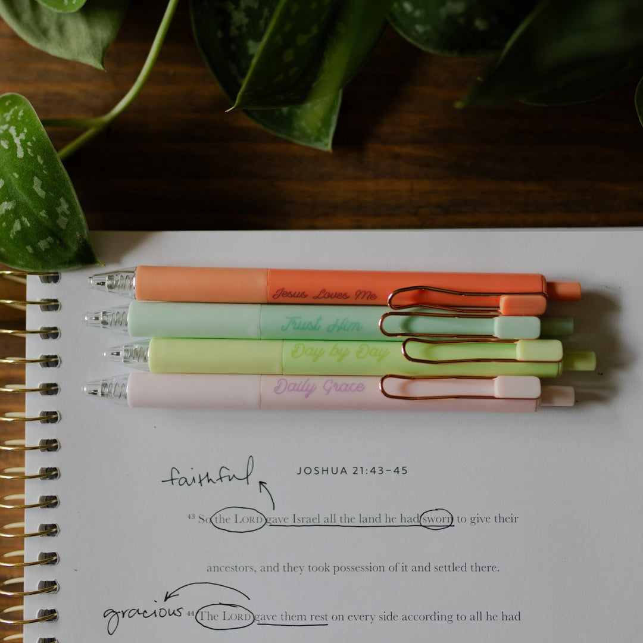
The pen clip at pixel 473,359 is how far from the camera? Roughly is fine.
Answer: 10 inches.
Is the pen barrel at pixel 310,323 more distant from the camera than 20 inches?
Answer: No.
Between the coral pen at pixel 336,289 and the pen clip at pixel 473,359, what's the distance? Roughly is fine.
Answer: 2 inches.
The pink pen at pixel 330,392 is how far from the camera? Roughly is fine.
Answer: 10 inches.
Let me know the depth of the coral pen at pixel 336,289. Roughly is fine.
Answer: 10 inches.
